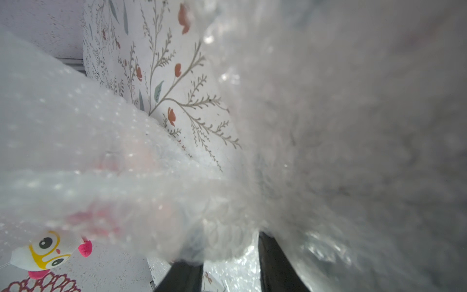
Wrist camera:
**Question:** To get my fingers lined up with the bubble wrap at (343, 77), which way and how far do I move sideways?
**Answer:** Best guess: 3.7 cm to the right.

